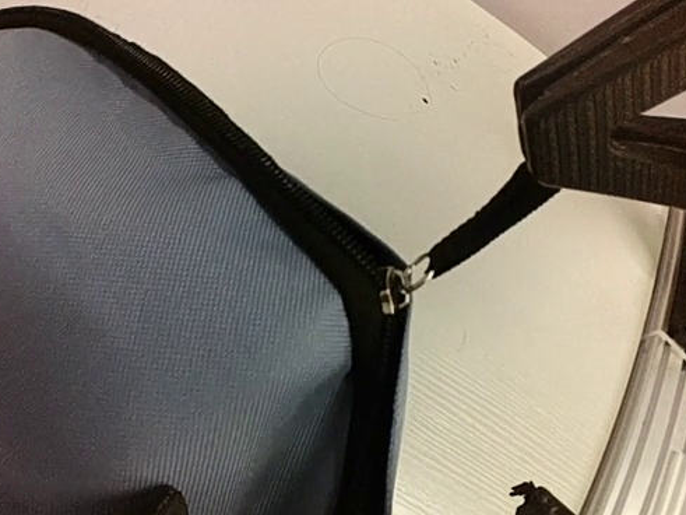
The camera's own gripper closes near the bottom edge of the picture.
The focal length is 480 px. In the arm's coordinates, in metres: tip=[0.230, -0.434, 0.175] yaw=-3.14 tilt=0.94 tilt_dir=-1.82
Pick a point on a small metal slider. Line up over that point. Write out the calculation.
Small metal slider: at (398, 283)
Where the gripper would land: (259, 495)
Gap right in the picture: about 0.007 m
Gap up in the picture: about 0.053 m
Picture right, in the arm's axes = (cos(yaw), sin(yaw)) = (cos(-3.14), sin(-3.14)) = (-1.000, -0.002)
Picture up, in the arm's axes = (-sin(yaw), cos(yaw)) = (0.002, -1.000)
Move = gap right * picture right + gap up * picture up = 0.007 * (-1.000, -0.002) + 0.053 * (0.002, -1.000) = (-0.007, -0.053) m
Target = tip + move = (0.230, -0.434) + (-0.007, -0.053) = (0.223, -0.487) m
Length of the move = sqrt((-0.007)^2 + (-0.053)^2) = 0.053 m
Lined up already (within 0.02 m)? 0.053 >= 0.02, so no
